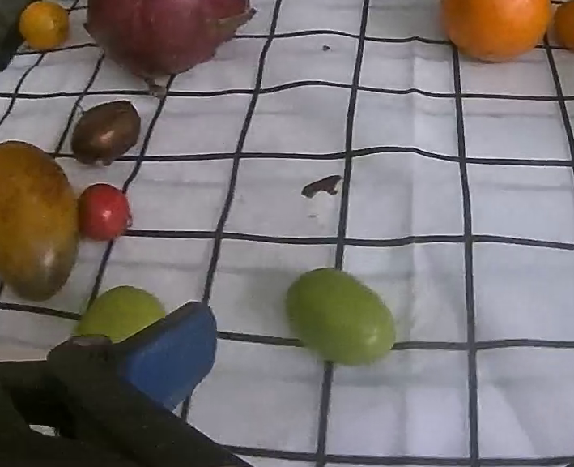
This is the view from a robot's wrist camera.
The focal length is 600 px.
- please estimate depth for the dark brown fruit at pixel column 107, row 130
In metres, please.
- 0.252 m
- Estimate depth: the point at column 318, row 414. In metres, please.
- 0.188 m
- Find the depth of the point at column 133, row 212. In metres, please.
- 0.249 m
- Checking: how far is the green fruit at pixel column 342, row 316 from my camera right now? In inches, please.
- 7.3 in
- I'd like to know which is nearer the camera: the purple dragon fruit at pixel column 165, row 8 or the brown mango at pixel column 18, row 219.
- the brown mango
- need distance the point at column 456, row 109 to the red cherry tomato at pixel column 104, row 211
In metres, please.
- 0.153 m
